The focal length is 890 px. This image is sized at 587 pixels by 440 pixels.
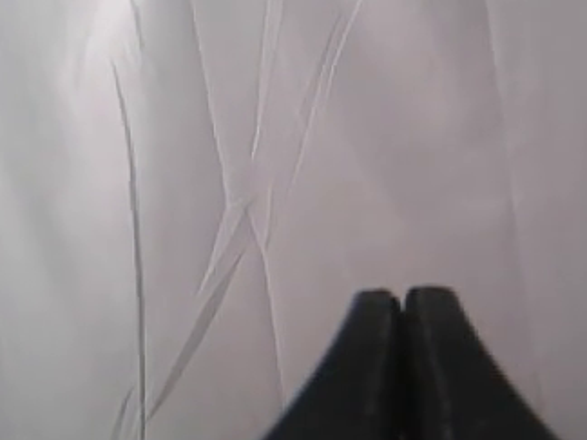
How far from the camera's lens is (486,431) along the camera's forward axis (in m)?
0.08

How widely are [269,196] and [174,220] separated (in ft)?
0.33

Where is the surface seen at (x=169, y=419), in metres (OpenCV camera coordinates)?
(-0.120, 0.195, 0.946)

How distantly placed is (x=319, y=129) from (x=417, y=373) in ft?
2.53

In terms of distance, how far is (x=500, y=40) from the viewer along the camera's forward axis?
78.9 centimetres

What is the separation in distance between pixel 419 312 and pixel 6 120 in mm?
910

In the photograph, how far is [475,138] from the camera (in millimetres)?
811

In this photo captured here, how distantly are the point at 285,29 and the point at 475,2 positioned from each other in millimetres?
186

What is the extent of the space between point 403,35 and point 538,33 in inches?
4.96

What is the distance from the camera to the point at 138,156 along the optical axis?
3.020 ft

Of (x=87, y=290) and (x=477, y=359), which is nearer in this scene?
(x=477, y=359)

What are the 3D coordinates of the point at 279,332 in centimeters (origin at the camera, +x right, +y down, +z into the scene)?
(-1.2, 10.8, 89.8)

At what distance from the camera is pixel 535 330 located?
81.8cm

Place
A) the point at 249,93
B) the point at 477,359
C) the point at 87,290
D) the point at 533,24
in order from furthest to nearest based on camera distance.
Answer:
1. the point at 87,290
2. the point at 249,93
3. the point at 533,24
4. the point at 477,359

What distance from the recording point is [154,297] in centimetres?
93.5

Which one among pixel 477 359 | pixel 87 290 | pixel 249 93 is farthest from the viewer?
pixel 87 290

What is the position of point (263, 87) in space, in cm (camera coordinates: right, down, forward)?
(-3.0, -12.8, 86.9)

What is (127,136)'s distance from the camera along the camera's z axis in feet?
3.02

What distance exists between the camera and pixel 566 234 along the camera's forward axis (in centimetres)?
79.9

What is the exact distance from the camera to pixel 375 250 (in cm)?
85.7

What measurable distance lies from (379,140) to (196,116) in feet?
0.61

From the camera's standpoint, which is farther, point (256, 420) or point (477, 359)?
point (256, 420)

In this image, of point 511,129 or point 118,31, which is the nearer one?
point 511,129
